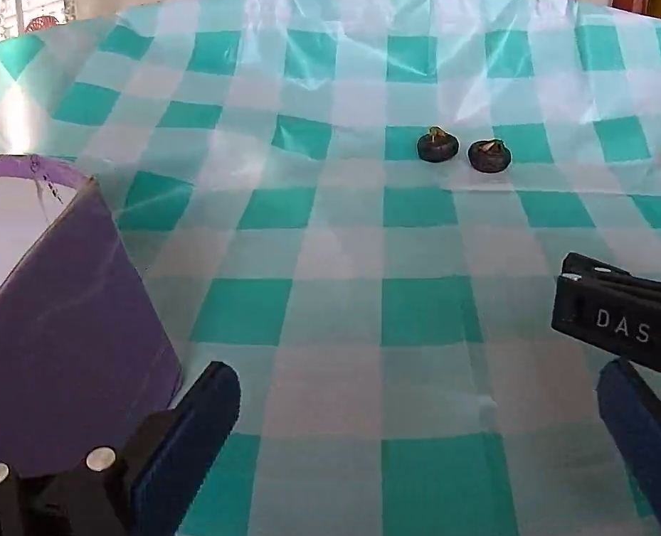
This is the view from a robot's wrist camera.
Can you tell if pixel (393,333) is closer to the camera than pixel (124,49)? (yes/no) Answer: Yes.
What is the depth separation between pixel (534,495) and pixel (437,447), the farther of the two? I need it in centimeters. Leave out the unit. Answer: 2.8
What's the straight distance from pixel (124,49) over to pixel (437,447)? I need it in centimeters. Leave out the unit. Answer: 49.4
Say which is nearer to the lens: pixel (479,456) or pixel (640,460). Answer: pixel (640,460)
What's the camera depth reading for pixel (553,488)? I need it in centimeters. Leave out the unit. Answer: 15.7
